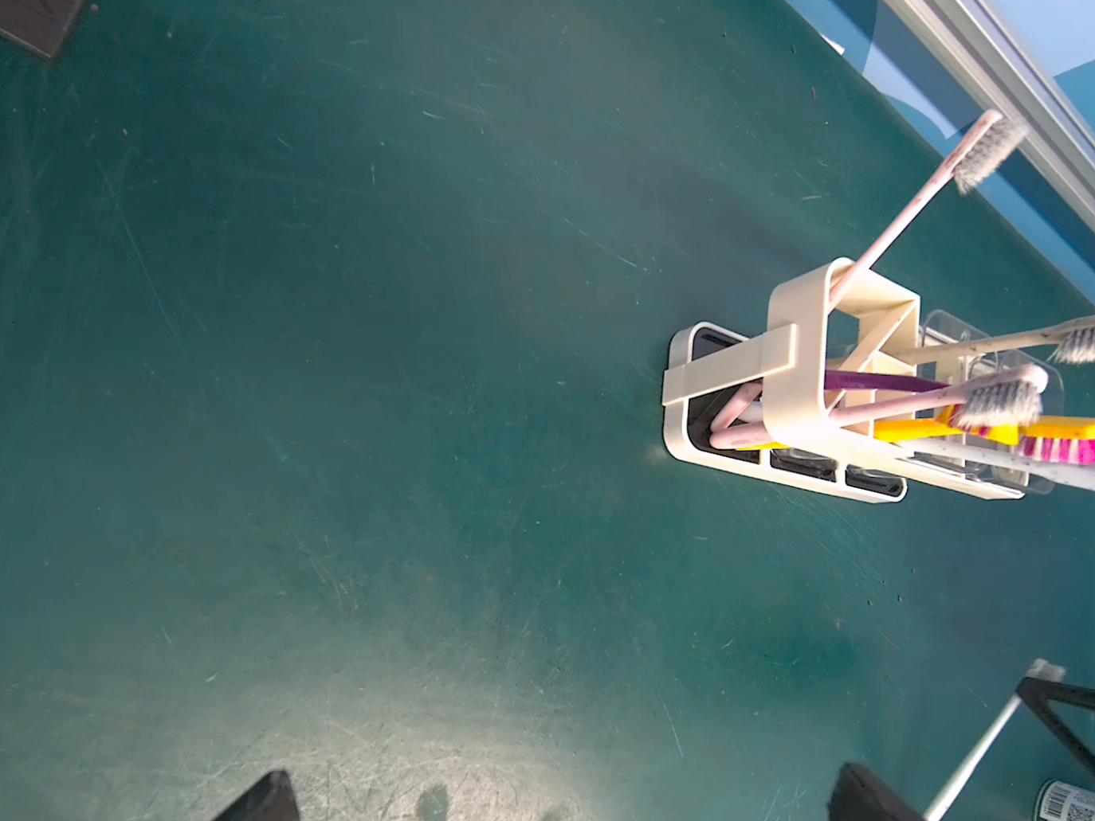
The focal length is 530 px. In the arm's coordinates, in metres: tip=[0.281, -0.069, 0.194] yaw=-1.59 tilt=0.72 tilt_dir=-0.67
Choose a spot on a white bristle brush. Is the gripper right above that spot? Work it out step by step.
White bristle brush: at (995, 136)
Going straight down, the gripper lands at: (384, 620)
Gap right in the image ≈ 0.178 m
Gap up in the image ≈ 0.171 m
Image right, in the arm's axes = (cos(yaw), sin(yaw)) = (cos(-1.59), sin(-1.59)) = (-0.019, -1.000)
Image up, in the arm's axes = (-sin(yaw), cos(yaw)) = (1.000, -0.019)
Move = gap right × image right + gap up × image up = 0.178 × (-0.019, -1.000) + 0.171 × (1.000, -0.019) = (0.168, -0.181) m
Goal = tip + move = (0.281, -0.069) + (0.168, -0.181) = (0.449, -0.250) m
Length of the move = √(0.168² + (-0.181)²) = 0.247 m
Lined up (within 0.02 m)? 0.247 ≥ 0.02, so no
